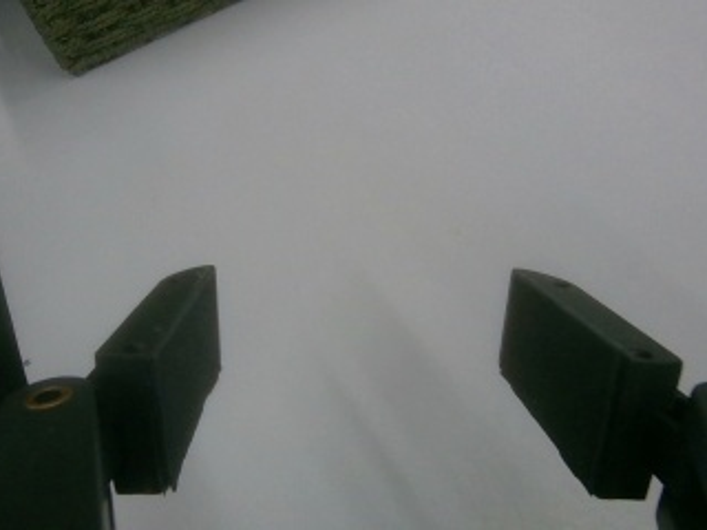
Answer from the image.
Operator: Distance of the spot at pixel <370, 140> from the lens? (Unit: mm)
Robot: It's 259 millimeters away.
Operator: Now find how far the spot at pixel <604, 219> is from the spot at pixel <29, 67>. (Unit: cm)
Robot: About 37.2 centimeters, straight-line.
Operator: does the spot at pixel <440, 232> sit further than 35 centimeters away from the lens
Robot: No.
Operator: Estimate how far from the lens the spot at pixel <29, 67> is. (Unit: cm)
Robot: About 31.8 centimeters from the camera.
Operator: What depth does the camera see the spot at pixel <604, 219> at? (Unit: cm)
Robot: I'd say 22.3 centimeters.
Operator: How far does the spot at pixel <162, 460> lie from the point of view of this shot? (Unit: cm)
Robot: Approximately 6.9 centimeters.
